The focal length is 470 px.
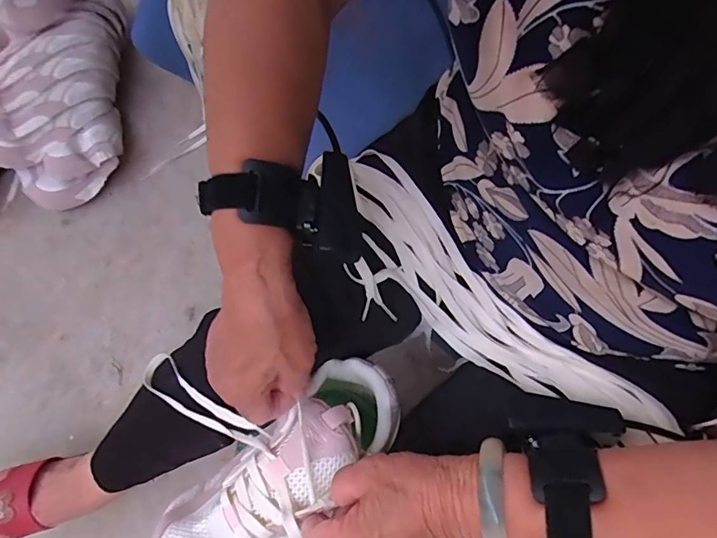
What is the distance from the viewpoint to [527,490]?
25.1 cm

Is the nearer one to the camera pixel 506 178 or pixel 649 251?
pixel 649 251

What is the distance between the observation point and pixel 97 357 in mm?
741

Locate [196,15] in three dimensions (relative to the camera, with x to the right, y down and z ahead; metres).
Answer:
(-0.217, -0.340, 0.640)

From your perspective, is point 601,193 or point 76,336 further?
point 76,336

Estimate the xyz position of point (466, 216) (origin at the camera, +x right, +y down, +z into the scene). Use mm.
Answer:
(84, -41, 362)

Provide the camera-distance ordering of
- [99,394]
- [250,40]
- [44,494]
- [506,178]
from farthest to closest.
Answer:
[99,394] > [44,494] > [506,178] > [250,40]

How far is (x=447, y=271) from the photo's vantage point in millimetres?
383

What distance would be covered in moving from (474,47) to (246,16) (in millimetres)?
126

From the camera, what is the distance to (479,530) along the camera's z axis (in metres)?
0.258

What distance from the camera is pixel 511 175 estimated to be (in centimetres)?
30.2

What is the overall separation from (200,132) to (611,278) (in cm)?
77.2

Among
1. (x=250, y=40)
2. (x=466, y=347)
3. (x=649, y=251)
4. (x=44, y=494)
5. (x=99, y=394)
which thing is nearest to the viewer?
(x=649, y=251)

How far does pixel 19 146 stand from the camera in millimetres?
743

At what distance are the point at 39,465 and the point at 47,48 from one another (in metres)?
0.625

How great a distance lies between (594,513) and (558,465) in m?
0.030

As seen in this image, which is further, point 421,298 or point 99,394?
point 99,394

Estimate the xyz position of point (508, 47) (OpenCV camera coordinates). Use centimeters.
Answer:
(7.8, -11.5, 24.4)

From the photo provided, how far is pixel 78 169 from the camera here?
763mm

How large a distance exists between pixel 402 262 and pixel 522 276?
0.094 meters

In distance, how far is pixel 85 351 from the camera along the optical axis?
0.741m

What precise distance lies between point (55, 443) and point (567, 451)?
729 mm

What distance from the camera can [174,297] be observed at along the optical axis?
0.797m
